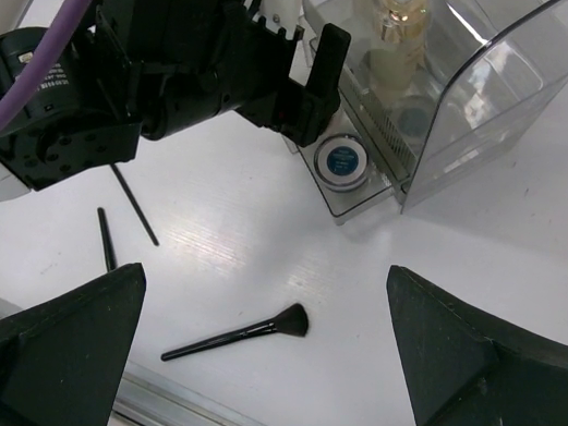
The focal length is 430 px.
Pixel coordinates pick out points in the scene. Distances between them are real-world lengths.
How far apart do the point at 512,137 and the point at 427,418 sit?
44.4 cm

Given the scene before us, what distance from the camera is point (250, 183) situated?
58.1 centimetres

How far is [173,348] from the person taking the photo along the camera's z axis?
1.769ft

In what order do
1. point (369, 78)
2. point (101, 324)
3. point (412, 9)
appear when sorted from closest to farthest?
point (101, 324)
point (412, 9)
point (369, 78)

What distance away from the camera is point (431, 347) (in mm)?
106

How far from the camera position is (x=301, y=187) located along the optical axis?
0.567 m

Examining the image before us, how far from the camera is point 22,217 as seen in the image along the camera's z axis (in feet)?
2.062

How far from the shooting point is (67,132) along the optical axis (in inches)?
9.07

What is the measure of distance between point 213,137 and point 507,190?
39.1 cm

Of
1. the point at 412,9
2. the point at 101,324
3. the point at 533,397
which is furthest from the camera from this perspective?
the point at 412,9

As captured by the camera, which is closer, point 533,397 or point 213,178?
point 533,397

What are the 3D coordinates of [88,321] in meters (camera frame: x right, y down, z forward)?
(-0.050, 0.028, 0.108)

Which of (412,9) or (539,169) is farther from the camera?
(539,169)

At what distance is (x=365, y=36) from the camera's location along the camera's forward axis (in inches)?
16.78

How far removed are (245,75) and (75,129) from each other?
13.0 cm

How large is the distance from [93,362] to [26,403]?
0.094 ft

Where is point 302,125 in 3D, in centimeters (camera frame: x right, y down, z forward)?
(1.5, -7.2, 35.8)

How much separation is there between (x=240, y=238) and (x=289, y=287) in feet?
0.302

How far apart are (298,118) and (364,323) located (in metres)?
0.272

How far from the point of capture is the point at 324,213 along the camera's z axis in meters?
0.553

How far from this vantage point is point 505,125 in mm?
409

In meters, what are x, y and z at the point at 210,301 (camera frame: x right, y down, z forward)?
(-0.094, 0.113, 0.547)

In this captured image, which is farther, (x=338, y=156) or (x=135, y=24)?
(x=338, y=156)
